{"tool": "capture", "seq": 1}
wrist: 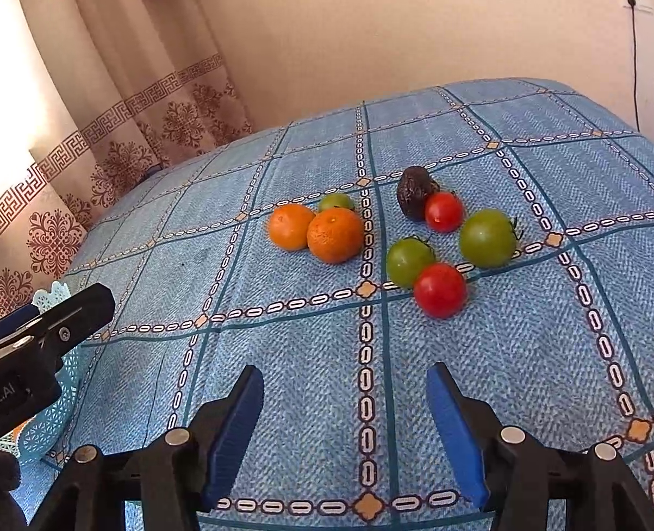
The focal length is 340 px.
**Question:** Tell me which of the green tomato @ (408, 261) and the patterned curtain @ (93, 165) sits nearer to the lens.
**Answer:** the green tomato

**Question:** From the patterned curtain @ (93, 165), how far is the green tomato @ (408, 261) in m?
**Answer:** approx. 0.649 meters

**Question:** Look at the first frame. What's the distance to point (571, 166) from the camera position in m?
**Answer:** approx. 0.219 meters

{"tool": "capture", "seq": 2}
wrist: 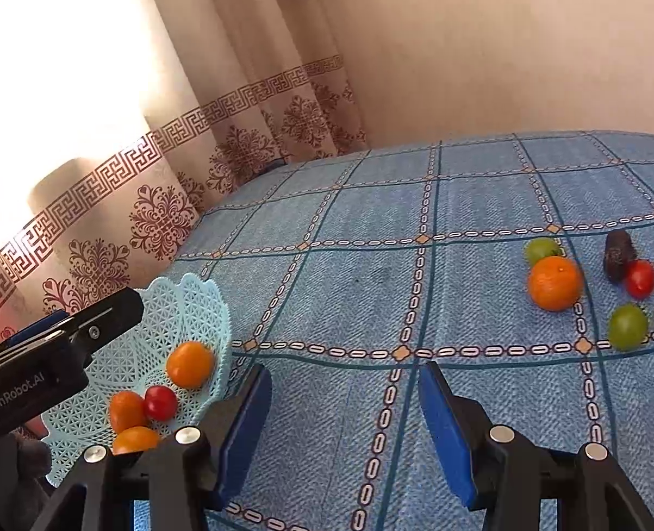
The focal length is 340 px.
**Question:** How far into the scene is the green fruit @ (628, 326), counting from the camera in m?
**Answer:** approx. 0.138 meters

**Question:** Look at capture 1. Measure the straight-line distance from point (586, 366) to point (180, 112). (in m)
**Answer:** approx. 0.927 meters

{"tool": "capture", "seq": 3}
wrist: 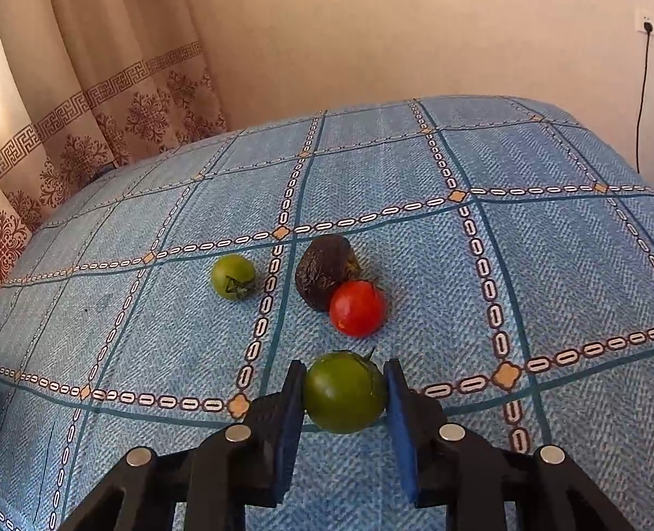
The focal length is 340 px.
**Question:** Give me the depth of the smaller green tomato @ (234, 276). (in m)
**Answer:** approx. 0.191 meters

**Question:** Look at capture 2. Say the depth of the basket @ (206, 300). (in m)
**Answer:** approx. 0.273 meters

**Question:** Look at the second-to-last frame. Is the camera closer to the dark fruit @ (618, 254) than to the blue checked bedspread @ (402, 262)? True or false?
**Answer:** true

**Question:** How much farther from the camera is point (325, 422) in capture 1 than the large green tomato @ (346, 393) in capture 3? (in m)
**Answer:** 0.053 meters

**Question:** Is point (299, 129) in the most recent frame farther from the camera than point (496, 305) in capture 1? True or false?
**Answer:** true

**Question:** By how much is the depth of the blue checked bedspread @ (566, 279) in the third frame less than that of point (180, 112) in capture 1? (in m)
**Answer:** 0.604 meters

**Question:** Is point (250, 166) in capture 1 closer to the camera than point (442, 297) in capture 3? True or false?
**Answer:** false

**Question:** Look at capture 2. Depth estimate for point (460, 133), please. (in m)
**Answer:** approx. 1.028 meters

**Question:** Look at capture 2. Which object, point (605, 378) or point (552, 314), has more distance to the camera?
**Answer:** point (552, 314)

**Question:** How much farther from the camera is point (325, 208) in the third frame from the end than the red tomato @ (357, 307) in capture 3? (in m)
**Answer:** 0.102 meters

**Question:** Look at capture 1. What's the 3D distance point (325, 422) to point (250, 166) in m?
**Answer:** approx. 0.356 meters

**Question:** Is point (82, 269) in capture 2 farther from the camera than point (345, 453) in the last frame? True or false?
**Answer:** true

